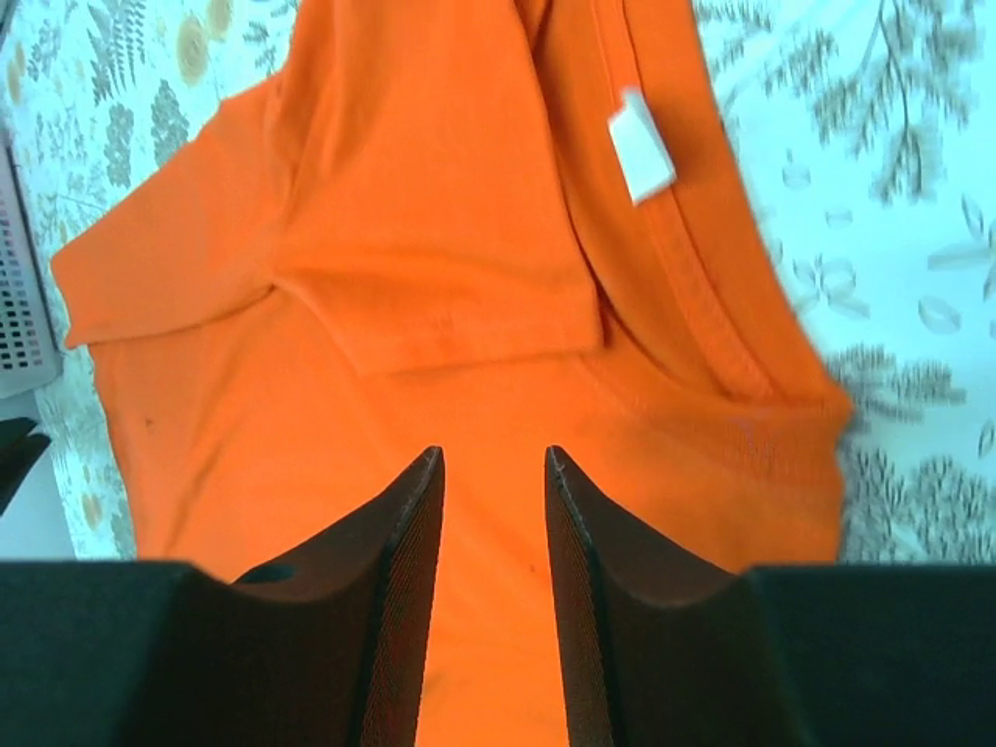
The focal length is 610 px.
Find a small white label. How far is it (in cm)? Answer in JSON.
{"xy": [645, 159], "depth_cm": 17.7}
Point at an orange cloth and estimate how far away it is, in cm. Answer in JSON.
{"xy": [396, 257], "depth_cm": 25.6}
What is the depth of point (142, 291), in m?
0.454
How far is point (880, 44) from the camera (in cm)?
14.4
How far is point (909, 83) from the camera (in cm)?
14.2
